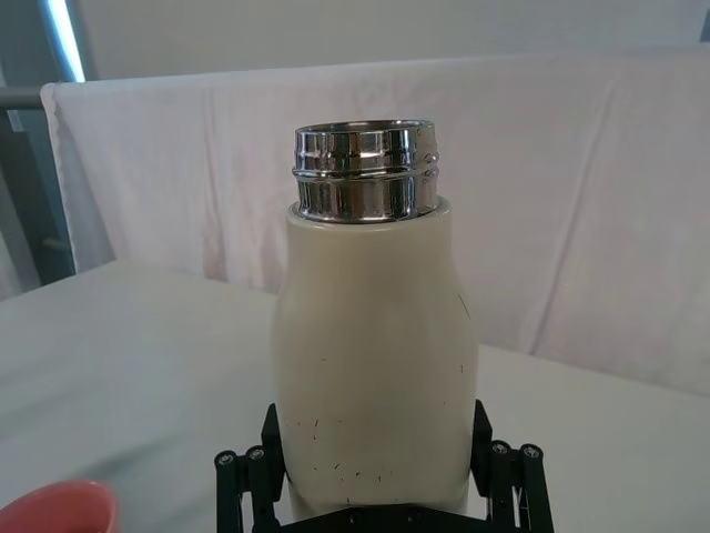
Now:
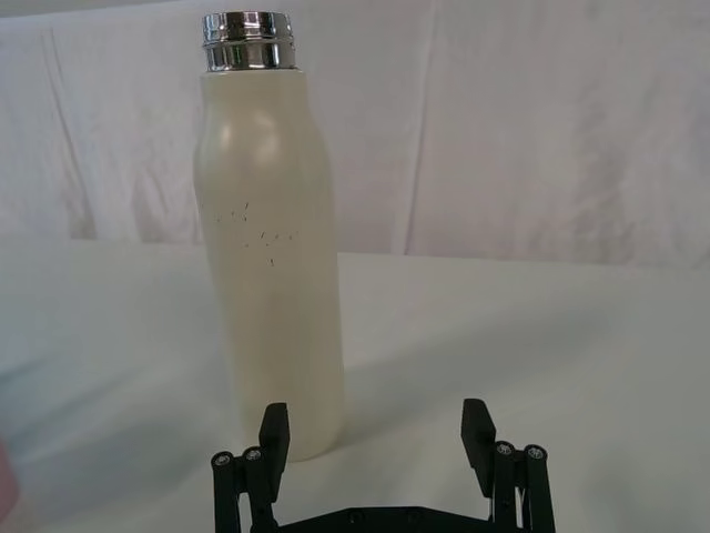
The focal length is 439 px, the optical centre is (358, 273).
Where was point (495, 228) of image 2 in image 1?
[651, 340]
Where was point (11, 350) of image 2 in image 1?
[144, 418]
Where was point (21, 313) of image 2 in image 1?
[156, 369]
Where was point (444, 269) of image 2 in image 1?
[582, 387]
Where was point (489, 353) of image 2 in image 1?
out of view
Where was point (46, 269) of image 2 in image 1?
[180, 313]
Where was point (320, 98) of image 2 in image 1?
[460, 174]
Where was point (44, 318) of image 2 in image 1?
[174, 380]
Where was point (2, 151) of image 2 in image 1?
[159, 188]
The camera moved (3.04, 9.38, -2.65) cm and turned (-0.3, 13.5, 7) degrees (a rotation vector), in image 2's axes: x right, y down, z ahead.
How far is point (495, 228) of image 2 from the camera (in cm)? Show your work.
Match in image 1: (651, 340)
Lens distortion: small
Corrected for the turn = (651, 340) rotated by (0.3, -13.5, -7) degrees = (525, 304)
Shift in y = 304 - 228 = 76 px
Pixels from centre = 304 - 273 = 31 px
Depth = (focal length * move down - pixels from centre * move ahead) / shift = (439 * 9.38 - 31 * (-2.65)) / 76 = (4117.82 - (-82.15)) / 76 = 4199.97 / 76 = 55.3 cm
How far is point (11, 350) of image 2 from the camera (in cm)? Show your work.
Match in image 1: (144, 418)
Lens distortion: small
Corrected for the turn = (144, 418) rotated by (0.3, -13.5, -7) degrees = (21, 474)
Shift in y = 474 - 350 = 124 px
Pixels from centre = 474 - 273 = 201 px
Depth = (focal length * move down - pixels from centre * move ahead) / shift = (439 * 9.38 - 201 * (-2.65)) / 124 = (4117.82 - (-532.65)) / 124 = 4650.47 / 124 = 37.5 cm
